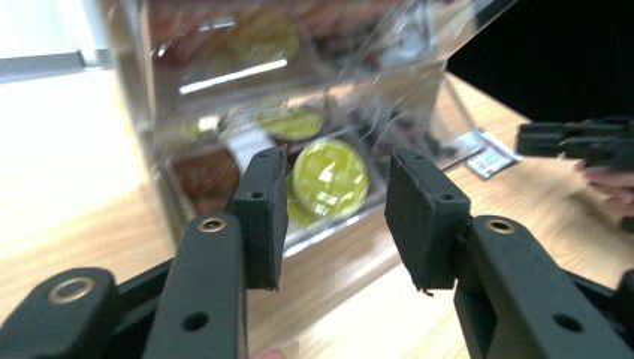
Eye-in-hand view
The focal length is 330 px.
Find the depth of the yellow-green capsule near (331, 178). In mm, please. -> 215 mm
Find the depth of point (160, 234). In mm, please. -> 269 mm
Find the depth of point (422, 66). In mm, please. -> 290 mm
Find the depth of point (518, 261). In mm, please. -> 62 mm
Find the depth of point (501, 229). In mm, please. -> 71 mm
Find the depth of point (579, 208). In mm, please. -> 378 mm
